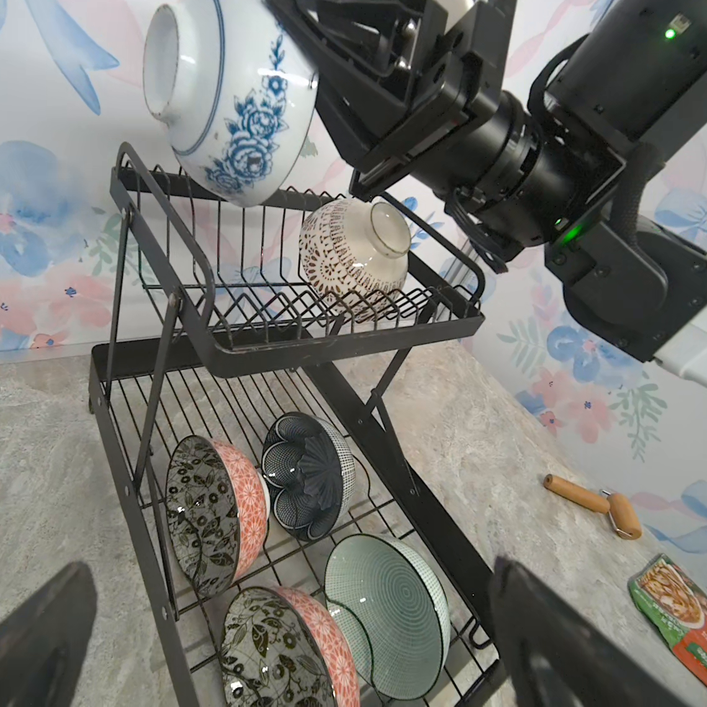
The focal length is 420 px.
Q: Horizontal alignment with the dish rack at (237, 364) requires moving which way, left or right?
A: Left
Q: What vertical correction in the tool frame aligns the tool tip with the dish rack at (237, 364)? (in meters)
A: Down: 0.021 m
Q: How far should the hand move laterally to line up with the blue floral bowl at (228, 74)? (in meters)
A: Left: 0.031 m
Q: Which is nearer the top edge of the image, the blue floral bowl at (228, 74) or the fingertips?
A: The blue floral bowl at (228, 74)
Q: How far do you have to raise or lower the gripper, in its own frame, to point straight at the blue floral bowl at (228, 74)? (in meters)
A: Up: 0.104 m
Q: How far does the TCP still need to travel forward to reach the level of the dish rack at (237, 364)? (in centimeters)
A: Roughly 12.8 cm
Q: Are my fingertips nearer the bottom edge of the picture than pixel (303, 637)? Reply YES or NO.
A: NO
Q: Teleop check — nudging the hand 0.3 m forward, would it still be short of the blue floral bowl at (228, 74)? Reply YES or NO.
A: NO
